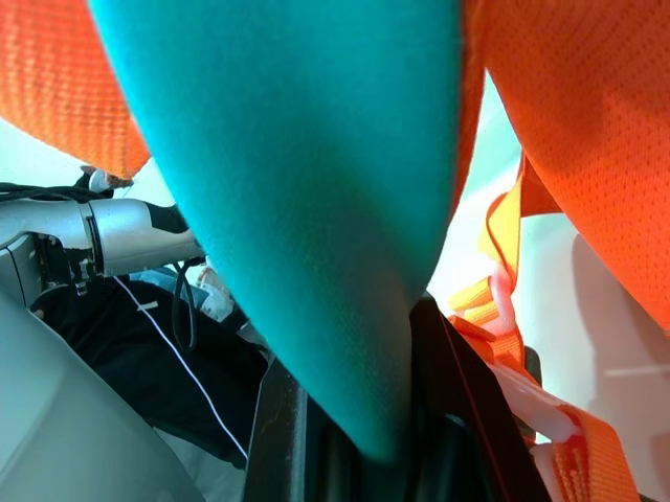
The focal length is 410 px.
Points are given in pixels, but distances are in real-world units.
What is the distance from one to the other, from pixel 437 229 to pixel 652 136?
0.052m

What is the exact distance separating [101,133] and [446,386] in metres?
0.065

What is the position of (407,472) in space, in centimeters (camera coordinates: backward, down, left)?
(-6.3, 3.4, -1.2)

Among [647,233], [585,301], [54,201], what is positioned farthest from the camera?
[54,201]

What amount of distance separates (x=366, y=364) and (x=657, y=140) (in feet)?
0.234

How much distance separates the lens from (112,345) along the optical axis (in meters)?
0.851

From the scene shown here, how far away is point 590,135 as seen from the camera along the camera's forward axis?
8.9 cm

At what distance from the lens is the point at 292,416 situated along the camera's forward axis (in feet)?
0.201

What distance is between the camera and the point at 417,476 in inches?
2.42

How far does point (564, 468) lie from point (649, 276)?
51 mm

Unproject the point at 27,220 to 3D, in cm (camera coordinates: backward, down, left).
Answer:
(-29.3, -2.2, 21.6)

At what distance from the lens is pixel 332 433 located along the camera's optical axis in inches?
2.32

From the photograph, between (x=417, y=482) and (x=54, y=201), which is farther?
(x=54, y=201)

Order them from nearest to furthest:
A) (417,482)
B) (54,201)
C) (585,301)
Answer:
(417,482) → (585,301) → (54,201)

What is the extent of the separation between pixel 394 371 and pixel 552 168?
0.235ft

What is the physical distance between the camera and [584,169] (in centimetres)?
9.5

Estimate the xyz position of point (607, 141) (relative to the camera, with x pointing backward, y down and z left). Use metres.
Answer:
(-0.088, -0.023, -0.060)

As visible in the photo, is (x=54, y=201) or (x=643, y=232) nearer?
(x=643, y=232)

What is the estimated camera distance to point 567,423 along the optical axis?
0.333ft

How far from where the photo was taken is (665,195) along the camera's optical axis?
0.268 ft

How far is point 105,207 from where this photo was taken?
334mm

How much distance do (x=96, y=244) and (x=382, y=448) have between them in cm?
32.4

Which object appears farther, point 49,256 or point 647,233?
point 49,256
